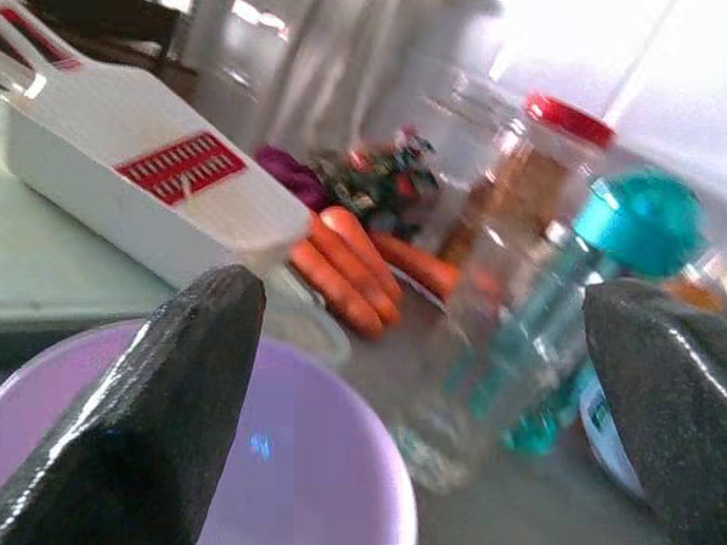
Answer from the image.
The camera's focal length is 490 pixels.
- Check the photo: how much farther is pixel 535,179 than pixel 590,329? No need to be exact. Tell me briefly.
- The depth of pixel 535,179 exceeds that of pixel 590,329 by 419 mm.
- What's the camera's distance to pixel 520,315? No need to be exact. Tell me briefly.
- The z-distance from the camera to pixel 520,315 is 236 mm.
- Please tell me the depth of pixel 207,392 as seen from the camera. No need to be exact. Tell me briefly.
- Relative to the camera, pixel 207,392 sits at a depth of 72 mm.
